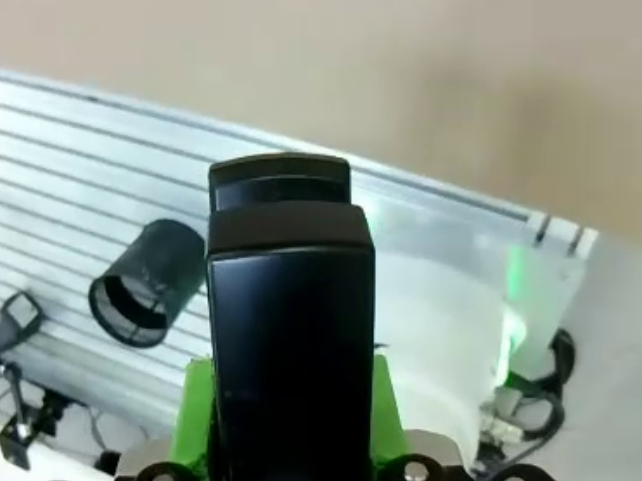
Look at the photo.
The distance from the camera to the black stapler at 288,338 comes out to 4 in.
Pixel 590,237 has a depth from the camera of 19 in.
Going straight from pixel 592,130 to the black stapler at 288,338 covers 10 in.
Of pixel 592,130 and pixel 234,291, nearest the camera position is pixel 234,291.
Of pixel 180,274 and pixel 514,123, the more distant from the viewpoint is pixel 180,274.
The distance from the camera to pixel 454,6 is 11 in.
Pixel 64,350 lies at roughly 28 in from the camera.
